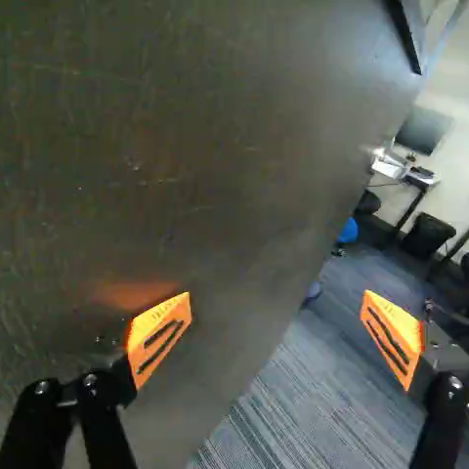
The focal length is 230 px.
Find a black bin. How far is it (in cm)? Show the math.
Position in the image: (429, 234)
Endpoints: (416, 256), (440, 220)
Size in pixels = √((440 − 416)² + (256 − 220)²) = 43 px
Physical size ≈ 41.7 cm
Distance from the camera = focal length × physical size ÷ size in pixels = 230 × 41.7 ÷ 43 = 223.0 cm
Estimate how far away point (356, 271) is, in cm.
191.9
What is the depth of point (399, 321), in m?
0.14
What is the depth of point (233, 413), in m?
0.89
